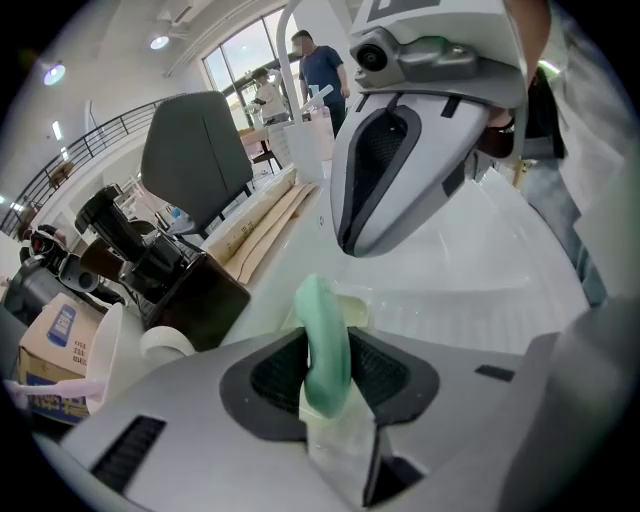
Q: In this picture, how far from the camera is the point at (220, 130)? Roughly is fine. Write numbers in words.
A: forty centimetres
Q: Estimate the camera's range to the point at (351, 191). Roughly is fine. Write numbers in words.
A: nine centimetres
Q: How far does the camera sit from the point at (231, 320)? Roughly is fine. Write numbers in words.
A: twelve centimetres
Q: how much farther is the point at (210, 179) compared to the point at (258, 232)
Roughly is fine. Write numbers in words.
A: twenty-six centimetres
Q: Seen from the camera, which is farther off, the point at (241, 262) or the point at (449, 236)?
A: the point at (449, 236)
